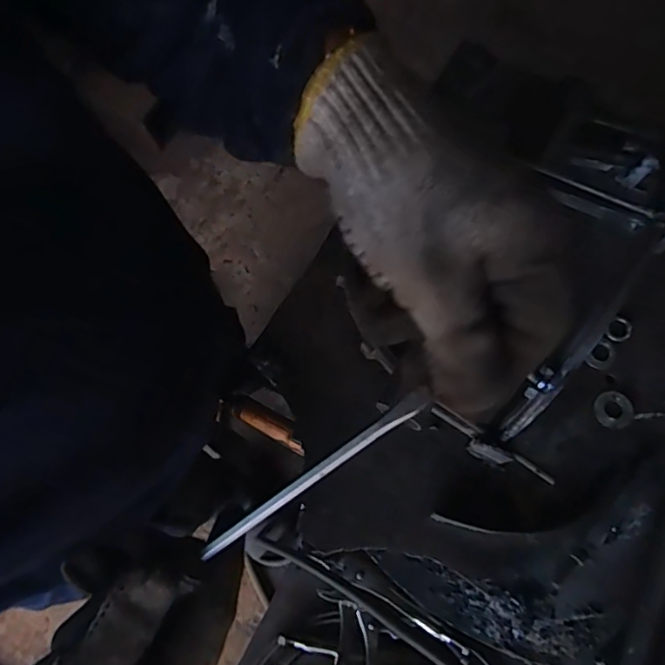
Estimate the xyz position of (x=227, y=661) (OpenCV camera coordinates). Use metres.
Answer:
(-0.207, 0.650, 1.071)

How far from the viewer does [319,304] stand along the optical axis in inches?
15.65

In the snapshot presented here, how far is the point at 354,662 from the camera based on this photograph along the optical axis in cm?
58.6

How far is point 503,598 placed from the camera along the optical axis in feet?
1.130

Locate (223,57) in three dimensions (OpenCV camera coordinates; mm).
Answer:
(-44, -112, 224)

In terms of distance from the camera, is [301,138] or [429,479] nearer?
[301,138]

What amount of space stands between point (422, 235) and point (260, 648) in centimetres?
56.9

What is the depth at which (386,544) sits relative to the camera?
0.356 metres

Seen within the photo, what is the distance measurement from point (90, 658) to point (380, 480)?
0.196 metres

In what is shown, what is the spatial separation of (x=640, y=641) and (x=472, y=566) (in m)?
0.105

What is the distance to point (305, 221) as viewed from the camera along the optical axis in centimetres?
139.3

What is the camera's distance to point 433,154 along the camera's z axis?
0.641 feet

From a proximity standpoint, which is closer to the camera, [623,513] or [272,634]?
[623,513]

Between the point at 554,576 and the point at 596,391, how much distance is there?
0.431 ft

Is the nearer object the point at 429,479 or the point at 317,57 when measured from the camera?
the point at 317,57

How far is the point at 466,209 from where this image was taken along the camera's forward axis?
0.636 ft

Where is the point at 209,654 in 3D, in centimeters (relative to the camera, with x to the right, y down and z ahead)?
(-5.9, 15.5, 26.1)

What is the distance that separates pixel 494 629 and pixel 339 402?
18.1 centimetres

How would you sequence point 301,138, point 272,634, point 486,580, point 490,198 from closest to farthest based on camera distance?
point 490,198, point 301,138, point 486,580, point 272,634

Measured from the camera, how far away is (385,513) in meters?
0.362

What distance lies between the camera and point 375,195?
0.199 metres

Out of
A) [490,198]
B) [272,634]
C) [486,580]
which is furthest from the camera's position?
[272,634]

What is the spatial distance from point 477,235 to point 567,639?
304mm
